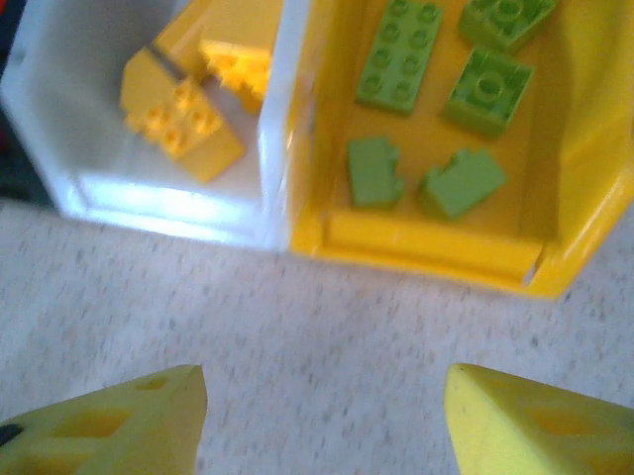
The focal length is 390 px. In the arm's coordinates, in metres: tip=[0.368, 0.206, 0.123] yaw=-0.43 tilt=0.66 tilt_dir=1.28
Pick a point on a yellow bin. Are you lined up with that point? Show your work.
Yellow bin: pixel (565, 150)
Spot straight below the gripper: (346, 349)
Error right in the picture ≈ 0.097 m
Error up in the picture ≈ 0.084 m
Picture right, in the arm's axes = (cos(yaw), sin(yaw)) = (cos(-0.43), sin(-0.43)) = (0.909, -0.417)
Picture up, in the arm's axes = (-sin(yaw), cos(yaw)) = (0.417, 0.909)
Move = error right × picture right + error up × picture up = 0.097 × (0.909, -0.417) + 0.084 × (0.417, 0.909) = (0.123, 0.036) m
New position = tip + move = (0.368, 0.206) + (0.123, 0.036) = (0.491, 0.242) m
Distance to move = √(0.123² + 0.036²) = 0.128 m
Lined up (within 0.02 m)? 0.128 ≥ 0.02, so no
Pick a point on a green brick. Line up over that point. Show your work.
Green brick: pixel (410, 24)
Spot straight below the gripper: (346, 349)
Error right in the picture ≈ 0.040 m
Error up in the picture ≈ 0.171 m
Picture right, in the arm's axes = (cos(yaw), sin(yaw)) = (cos(-0.43), sin(-0.43)) = (0.909, -0.417)
Picture up, in the arm's axes = (-sin(yaw), cos(yaw)) = (0.417, 0.909)
Move = error right × picture right + error up × picture up = 0.040 × (0.909, -0.417) + 0.171 × (0.417, 0.909) = (0.108, 0.139) m
New position = tip + move = (0.368, 0.206) + (0.108, 0.139) = (0.476, 0.345) m
Distance to move = √(0.108² + 0.139²) = 0.176 m
Lined up already (within 0.02 m)? 0.176 ≥ 0.02, so no
